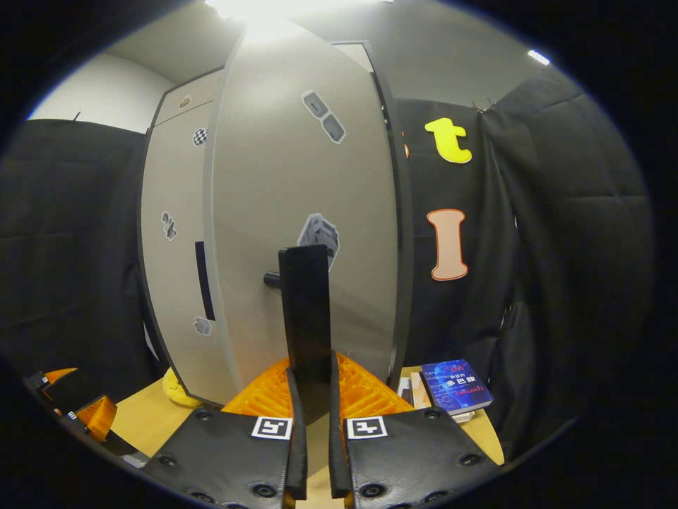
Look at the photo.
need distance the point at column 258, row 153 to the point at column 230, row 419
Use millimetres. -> Approximately 172 millimetres.
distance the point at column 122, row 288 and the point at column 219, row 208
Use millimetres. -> Approximately 635 millimetres.
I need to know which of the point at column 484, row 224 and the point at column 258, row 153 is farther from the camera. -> The point at column 484, row 224.
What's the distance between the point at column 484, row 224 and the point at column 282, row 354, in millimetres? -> Approximately 882 millimetres.
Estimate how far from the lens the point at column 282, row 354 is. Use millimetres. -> Approximately 148 millimetres.
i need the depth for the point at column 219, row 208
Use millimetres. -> Approximately 129 millimetres.
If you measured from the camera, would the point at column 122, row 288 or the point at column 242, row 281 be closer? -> The point at column 242, row 281.
